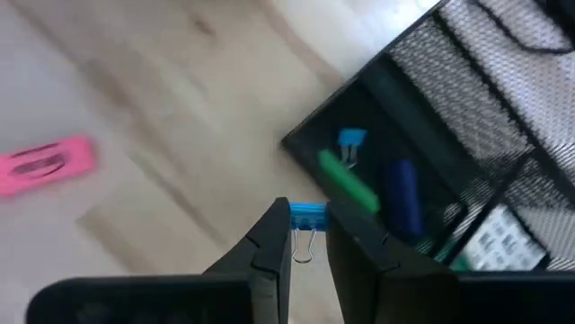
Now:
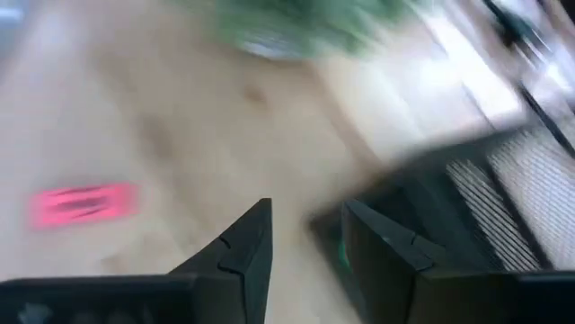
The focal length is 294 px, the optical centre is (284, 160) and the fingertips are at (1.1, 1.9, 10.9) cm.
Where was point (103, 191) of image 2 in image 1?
[61, 147]
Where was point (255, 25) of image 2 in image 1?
out of view
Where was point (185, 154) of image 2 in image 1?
[140, 97]
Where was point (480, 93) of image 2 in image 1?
out of view
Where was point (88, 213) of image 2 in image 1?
[48, 173]
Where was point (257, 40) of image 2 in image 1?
out of view
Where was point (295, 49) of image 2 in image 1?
out of view
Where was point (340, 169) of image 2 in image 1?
[301, 83]
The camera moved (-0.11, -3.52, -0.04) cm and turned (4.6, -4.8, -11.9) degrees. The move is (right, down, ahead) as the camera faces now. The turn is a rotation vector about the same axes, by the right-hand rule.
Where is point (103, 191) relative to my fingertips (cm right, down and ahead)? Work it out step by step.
In image 1: (61, 147)
Lens distortion: small
Corrected for the turn = (61, 147) rotated by (-4.6, 4.8, 11.9) degrees = (103, 130)
Parallax in y = 130 - 191 = -61 px
Pixels from centre = 130 - 160 = -30 px
Depth = (focal length * move down - pixels from centre * move ahead) / parallax = (294 * (-3.52) - (-30) * (-0.04)) / (-61) = (-1034.88 - 1.2) / (-61) = -1036.08 / (-61) = 17.0 cm
Right of the camera = (x - centre x) * depth / focal length = (103 - 284) * 17.0 / 294 = -10.5 cm
Down from the camera = (y - centre y) * depth / focal length = (191 - 160) * 17.0 / 294 = 1.8 cm
Offset = (right, down, depth) - fingertips = (-10.5, 1.8, 17.0) - (1.1, 1.9, 10.9) = (-11.6, -0.1, 6.1) cm
Between the fingers? no
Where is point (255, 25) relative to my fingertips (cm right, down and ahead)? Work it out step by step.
In image 1: out of view, so can't triangulate
Estimated depth ≈ 19.1 cm
Right of the camera = (x - centre x) * depth / focal length = (255 - 284) * 19.1 / 294 = -1.9 cm
Down from the camera = (y - centre y) * depth / focal length = (25 - 160) * 19.1 / 294 = -8.8 cm
Offset = (right, down, depth) - fingertips = (-1.9, -8.8, 19.1) - (1.1, 1.9, 10.9) = (-3.0, -10.7, 8.2) cm
Between the fingers? no
